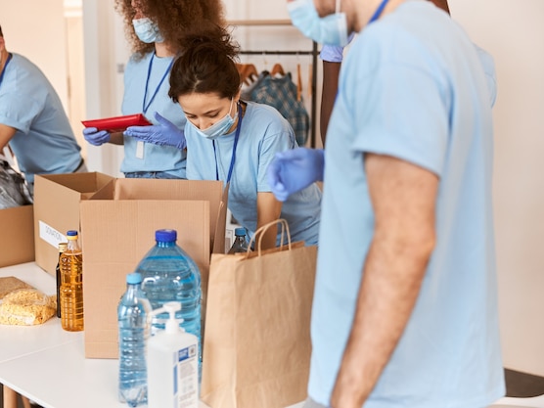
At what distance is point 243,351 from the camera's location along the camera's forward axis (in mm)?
1198

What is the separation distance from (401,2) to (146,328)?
743 mm

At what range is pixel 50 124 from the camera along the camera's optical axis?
8.30ft

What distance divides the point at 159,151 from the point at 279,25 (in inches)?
62.9

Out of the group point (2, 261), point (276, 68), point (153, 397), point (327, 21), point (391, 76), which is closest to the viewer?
point (391, 76)

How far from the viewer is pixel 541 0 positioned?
236cm

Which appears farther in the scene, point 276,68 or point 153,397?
point 276,68

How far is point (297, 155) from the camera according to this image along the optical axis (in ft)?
3.93

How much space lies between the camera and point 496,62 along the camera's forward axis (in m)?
2.48

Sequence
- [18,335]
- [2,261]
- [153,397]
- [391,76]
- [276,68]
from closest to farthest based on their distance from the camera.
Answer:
[391,76]
[153,397]
[18,335]
[2,261]
[276,68]

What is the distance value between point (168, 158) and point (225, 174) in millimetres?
504

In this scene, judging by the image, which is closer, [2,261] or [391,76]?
[391,76]

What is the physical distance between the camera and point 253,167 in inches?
70.2

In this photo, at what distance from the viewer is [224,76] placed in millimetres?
1677

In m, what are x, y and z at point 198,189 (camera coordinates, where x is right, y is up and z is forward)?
(-0.18, 0.04, 1.57)

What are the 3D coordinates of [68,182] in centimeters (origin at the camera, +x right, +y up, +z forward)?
(-67, 7, 213)

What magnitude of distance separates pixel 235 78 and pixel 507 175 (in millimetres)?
1300

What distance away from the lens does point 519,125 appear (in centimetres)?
246

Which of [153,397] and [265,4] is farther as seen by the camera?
[265,4]

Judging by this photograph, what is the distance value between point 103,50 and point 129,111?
203 cm

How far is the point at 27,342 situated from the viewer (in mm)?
1519

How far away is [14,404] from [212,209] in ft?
2.02

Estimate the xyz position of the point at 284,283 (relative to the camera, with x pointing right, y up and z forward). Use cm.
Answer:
(2, -15, 123)
